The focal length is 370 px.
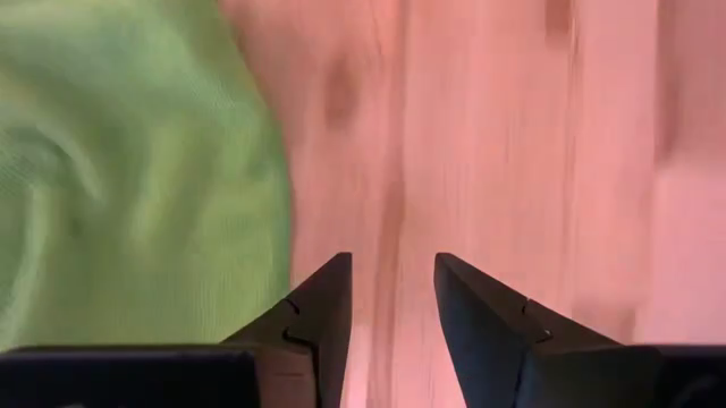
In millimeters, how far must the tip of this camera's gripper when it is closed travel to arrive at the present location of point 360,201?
74

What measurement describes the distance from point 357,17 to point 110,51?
0.407 ft

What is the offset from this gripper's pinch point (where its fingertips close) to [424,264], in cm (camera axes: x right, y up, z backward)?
(1.8, -0.9, -6.8)

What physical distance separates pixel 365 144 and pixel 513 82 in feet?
0.266

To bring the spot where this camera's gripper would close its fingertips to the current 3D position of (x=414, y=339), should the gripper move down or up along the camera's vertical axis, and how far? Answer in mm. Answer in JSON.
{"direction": "down", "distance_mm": 44}

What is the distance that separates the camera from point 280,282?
0.176m

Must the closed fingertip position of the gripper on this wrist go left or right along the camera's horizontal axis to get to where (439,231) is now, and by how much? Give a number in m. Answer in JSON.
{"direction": "right", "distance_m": 0.026}

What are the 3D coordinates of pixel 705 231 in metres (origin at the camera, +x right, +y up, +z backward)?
(0.168, -0.012, -0.180)

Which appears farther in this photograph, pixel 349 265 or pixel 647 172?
pixel 647 172

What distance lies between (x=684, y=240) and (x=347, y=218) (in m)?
0.166

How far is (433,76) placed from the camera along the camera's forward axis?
0.185m

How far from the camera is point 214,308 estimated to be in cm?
17.5

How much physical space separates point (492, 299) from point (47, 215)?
0.209m

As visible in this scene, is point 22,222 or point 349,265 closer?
point 349,265

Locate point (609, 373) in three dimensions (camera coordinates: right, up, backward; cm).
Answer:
(2.8, -1.9, -4.2)

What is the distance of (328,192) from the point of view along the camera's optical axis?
0.180 meters

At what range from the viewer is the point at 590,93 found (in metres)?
0.184

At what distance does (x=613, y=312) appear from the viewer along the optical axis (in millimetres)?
176

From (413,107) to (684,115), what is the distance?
138mm

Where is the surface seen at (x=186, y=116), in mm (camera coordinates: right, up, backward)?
(-89, 45, -181)

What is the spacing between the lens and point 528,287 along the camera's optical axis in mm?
177

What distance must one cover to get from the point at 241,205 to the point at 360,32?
10.6cm

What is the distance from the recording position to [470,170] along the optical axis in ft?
0.594

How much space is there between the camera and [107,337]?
0.173 m

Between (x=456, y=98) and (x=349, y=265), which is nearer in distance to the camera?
(x=349, y=265)
